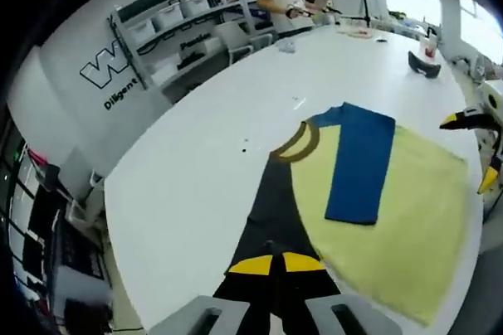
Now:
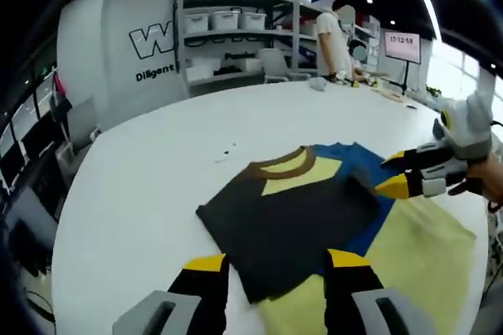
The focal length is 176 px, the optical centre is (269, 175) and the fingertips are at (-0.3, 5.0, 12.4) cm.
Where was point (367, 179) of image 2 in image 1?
[367, 134]
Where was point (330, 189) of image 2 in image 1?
[341, 154]
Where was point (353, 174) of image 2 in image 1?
[354, 134]
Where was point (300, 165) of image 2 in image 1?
[310, 140]
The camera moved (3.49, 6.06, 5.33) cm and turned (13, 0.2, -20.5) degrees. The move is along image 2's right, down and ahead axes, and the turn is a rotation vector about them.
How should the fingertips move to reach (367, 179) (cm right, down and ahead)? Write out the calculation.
Same point in image 1: (367, 134)
Lens distortion: significant, but it mostly cancels in the depth
With the camera's turn undone = (367, 134) rotated by (-13, -0.2, 20.5) degrees = (367, 210)
Parallax in y = 210 − 179 = 31 px
Pixels from centre = 210 − 175 = 35 px
Depth = (focal length × move down − pixels from centre × move ahead) ÷ parallax = (176 × 6.06 − 35 × 5.33) ÷ 31 = (1066.56 − 186.55) ÷ 31 = 880.01 ÷ 31 = 28.4 cm
Right of the camera ≈ 17.6 cm
Down from the camera ≈ 0.7 cm
Offset = (right, down, depth) − fingertips = (17.6, 0.7, 28.4) − (-0.3, 5.0, 12.4) = (17.9, -4.3, 16.0) cm
Is that point where the fingertips would close? no
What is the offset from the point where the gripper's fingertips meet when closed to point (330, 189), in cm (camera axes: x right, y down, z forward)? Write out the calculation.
Same point in image 1: (341, 154)
Lens distortion: small
With the camera's turn undone = (341, 154) rotated by (-13, -0.2, 20.5) degrees = (337, 220)
Parallax in y = 220 − 189 = 31 px
Pixels from centre = 220 − 175 = 45 px
Depth = (focal length × move down − pixels from centre × move ahead) ÷ parallax = (176 × 6.06 − 45 × 5.33) ÷ 31 = (1066.56 − 239.85) ÷ 31 = 826.71 ÷ 31 = 26.7 cm
Right of the camera ≈ 9.7 cm
Down from the camera ≈ 2.2 cm
Offset = (right, down, depth) − fingertips = (9.7, 2.2, 26.7) − (-0.3, 5.0, 12.4) = (10.0, -2.8, 14.3) cm
Is that point where the fingertips would close? no
